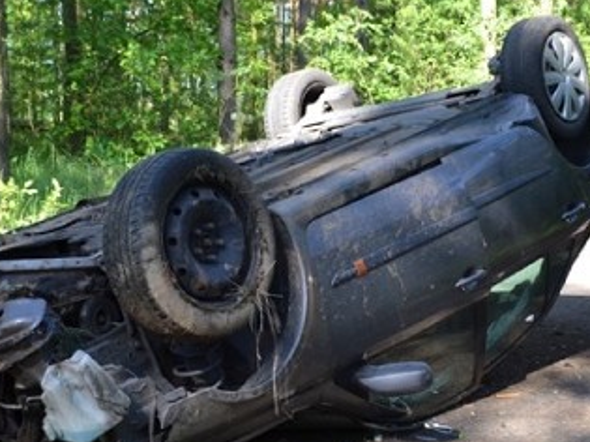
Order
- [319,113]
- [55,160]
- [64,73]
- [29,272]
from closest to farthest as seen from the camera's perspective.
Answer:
[29,272] < [319,113] < [55,160] < [64,73]

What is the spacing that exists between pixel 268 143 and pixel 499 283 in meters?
1.65

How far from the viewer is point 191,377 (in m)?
4.56

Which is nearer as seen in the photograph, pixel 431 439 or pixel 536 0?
pixel 431 439

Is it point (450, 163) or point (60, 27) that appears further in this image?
point (60, 27)

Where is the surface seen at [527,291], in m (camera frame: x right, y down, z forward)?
(1.33, 0.40, 6.25)

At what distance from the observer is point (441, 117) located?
240 inches

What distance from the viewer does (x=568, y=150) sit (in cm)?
650

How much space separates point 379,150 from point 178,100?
16.0 m

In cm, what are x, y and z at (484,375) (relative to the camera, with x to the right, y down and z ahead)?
(105, 86, 605)

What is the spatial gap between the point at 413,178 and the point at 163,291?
1637mm

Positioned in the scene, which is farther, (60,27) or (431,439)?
(60,27)

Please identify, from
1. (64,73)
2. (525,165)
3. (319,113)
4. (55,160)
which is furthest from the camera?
(64,73)

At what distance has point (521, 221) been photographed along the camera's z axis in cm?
577

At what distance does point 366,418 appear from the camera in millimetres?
5264

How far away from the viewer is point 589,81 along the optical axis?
6.86 m

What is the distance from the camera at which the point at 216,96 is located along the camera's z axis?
872 inches

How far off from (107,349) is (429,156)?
1947mm

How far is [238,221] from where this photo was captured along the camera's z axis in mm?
4622

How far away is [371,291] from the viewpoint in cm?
495

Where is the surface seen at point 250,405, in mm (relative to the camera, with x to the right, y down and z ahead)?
(-183, 757, 4477)

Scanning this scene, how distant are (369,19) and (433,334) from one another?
14559 millimetres

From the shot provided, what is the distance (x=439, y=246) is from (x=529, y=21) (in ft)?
6.50
